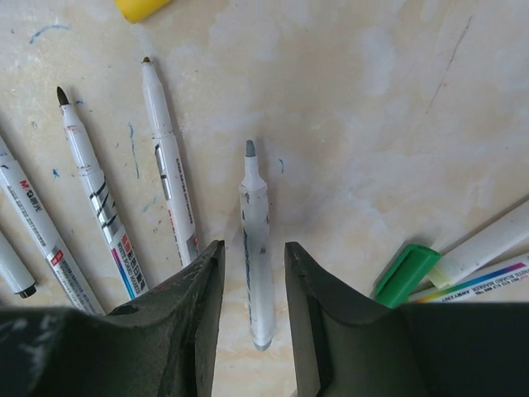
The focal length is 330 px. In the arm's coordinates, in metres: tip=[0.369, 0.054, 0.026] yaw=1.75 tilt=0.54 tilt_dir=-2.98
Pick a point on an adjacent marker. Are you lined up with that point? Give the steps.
Adjacent marker: at (91, 173)
Going straight down, the gripper lands at: (256, 244)
Gap right in the image ~ -0.071 m
Gap up in the image ~ 0.033 m
Image right, in the arm's axes = (cos(yaw), sin(yaw)) = (cos(1.75), sin(1.75)) = (-0.178, 0.984)
Image up, in the arm's axes = (-sin(yaw), cos(yaw)) = (-0.984, -0.178)
Move = gap right * image right + gap up * image up = -0.071 * (-0.178, 0.984) + 0.033 * (-0.984, -0.178) = (-0.020, -0.076) m
Goal = tip + move = (0.369, 0.054) + (-0.020, -0.076) = (0.349, -0.022) m
Distance to move = sqrt((-0.020)**2 + (-0.076)**2) = 0.079 m
Lined up (within 0.02 m)? 0.079 >= 0.02, so no
